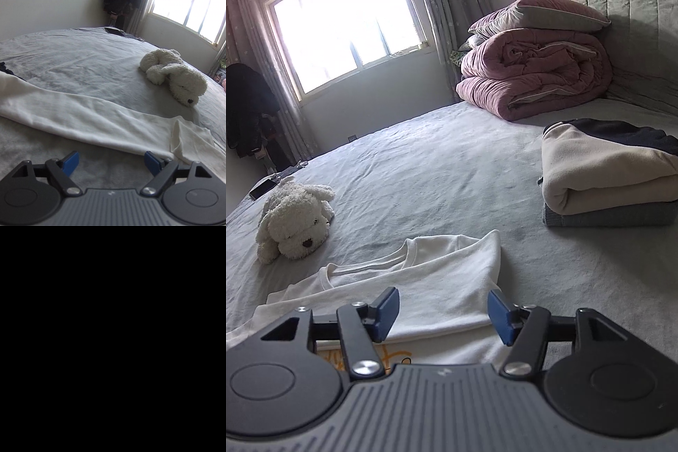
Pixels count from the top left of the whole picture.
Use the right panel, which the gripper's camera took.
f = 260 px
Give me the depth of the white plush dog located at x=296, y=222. 16.8 in.
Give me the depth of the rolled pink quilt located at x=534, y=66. 28.6 in.
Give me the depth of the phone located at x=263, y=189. 49.1 in.
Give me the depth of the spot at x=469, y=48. 64.6 in.
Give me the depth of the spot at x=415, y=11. 71.2 in.
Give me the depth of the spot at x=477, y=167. 21.5 in.
